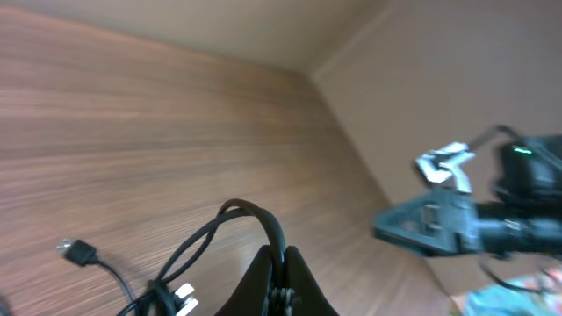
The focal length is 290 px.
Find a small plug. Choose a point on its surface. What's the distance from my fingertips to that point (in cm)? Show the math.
Where the fingertips would meet: at (278, 259), depth: about 9.5 cm
Small plug: at (76, 250), depth: about 27.8 cm
Ahead = object depth - fingertip depth = 27.8 - 9.5 = 18.3 cm
Right of the fingertips: about -20.1 cm
Down from the fingertips: about 5.7 cm
Straight-line distance = sqrt(ahead^2 + right^2 + down^2) = sqrt(18.3^2 + (-20.1)^2 + 5.7^2) = 27.8 cm
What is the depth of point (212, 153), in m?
0.476
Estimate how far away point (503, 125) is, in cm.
68.4
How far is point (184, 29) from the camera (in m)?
0.557
